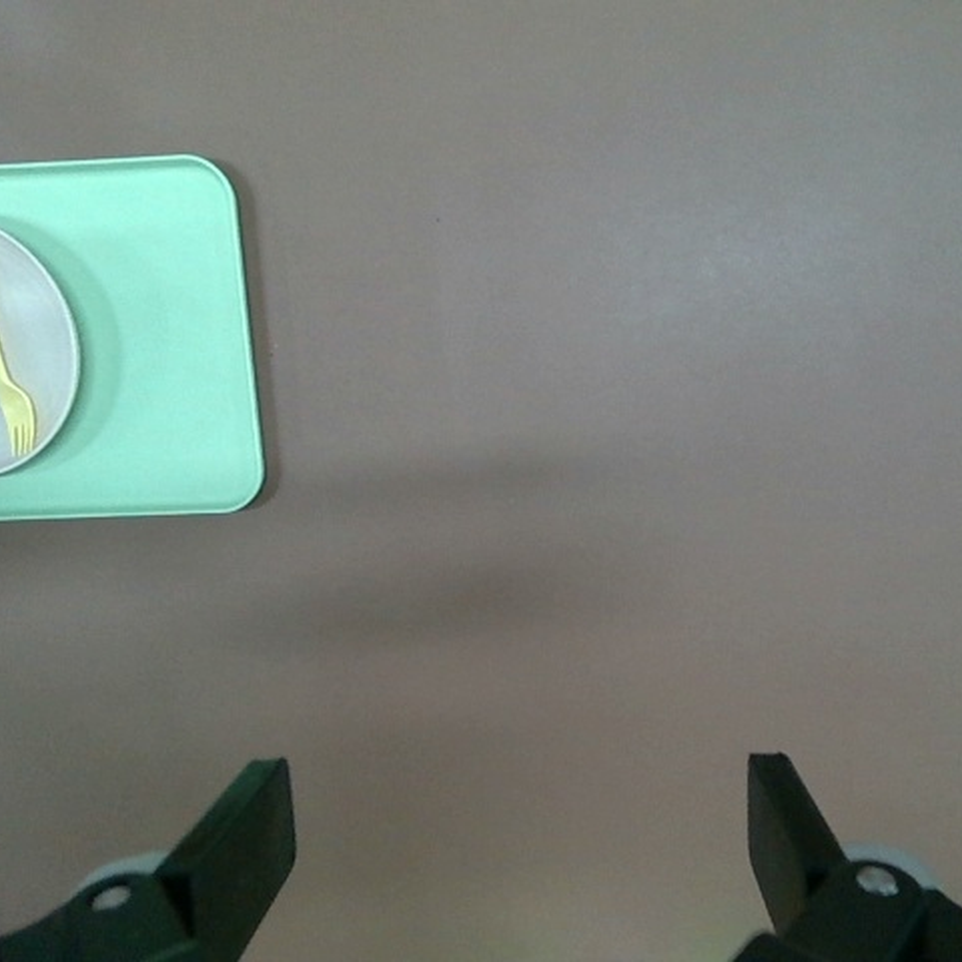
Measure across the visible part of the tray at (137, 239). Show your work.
Real size ≈ 26.9 cm
Edge pixels: (83, 161), (96, 516)
Apparent size = √((96 - 83)² + (516 - 161)²) = 355 px
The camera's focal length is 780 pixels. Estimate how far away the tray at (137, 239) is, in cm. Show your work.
Distance from the camera = focal length × real size / apparent size = 780 × 26.9 / 355 = 59.1 cm
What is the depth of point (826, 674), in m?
0.612
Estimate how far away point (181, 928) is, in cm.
9.6
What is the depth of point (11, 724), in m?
0.650
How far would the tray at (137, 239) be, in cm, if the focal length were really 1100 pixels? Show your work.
Distance from the camera = focal length × real size / apparent size = 1100 × 26.9 / 355 = 83.4 cm
